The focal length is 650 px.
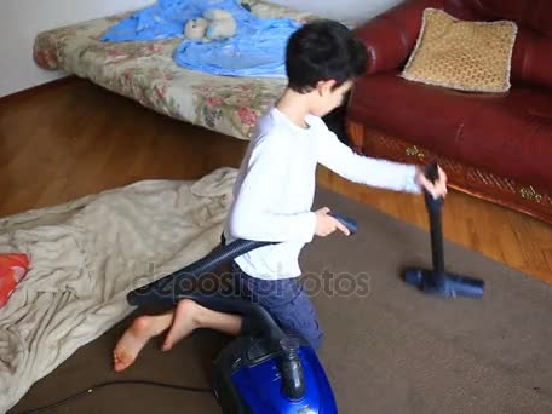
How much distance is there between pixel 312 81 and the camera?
4.49 feet

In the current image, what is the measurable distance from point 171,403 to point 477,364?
0.84 m

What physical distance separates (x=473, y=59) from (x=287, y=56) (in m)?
1.50

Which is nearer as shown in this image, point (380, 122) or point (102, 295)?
point (102, 295)

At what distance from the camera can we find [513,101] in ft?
8.16

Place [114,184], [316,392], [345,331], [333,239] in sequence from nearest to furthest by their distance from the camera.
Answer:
1. [316,392]
2. [345,331]
3. [333,239]
4. [114,184]

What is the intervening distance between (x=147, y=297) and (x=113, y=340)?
17.3 inches

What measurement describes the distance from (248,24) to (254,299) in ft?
7.14

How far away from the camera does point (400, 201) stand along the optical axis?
2.55 meters

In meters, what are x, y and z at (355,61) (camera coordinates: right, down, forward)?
(0.16, -0.30, 1.36)

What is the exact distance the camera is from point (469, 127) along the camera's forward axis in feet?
7.76

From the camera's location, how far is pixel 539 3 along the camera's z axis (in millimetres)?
2670

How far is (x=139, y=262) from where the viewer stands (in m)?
2.18

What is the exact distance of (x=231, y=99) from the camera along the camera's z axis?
2675 mm

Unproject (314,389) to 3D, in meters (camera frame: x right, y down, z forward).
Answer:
(0.09, 0.41, 1.48)

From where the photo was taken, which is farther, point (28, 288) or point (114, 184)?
point (114, 184)

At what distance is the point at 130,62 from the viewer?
312 cm

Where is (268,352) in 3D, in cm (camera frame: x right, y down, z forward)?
(-2, 34, 153)

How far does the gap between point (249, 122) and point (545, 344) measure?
132 centimetres

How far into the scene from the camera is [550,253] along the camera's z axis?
7.40 ft

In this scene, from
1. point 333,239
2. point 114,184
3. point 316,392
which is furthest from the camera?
point 114,184

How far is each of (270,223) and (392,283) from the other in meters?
0.84
